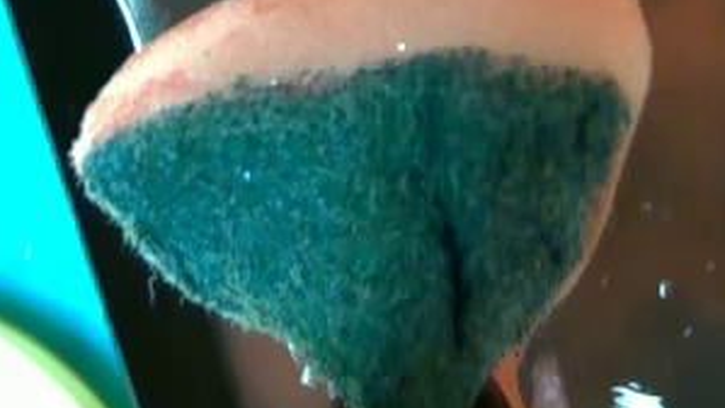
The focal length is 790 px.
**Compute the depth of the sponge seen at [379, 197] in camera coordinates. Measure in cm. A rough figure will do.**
I'd say 7 cm.

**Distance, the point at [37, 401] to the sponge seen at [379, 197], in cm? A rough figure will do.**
It's about 21 cm.

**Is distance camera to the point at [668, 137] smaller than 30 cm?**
Yes

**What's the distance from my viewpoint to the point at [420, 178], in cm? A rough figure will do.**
7 cm or so.

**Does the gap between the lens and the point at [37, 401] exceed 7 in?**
Yes

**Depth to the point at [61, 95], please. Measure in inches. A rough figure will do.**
About 8 in from the camera.

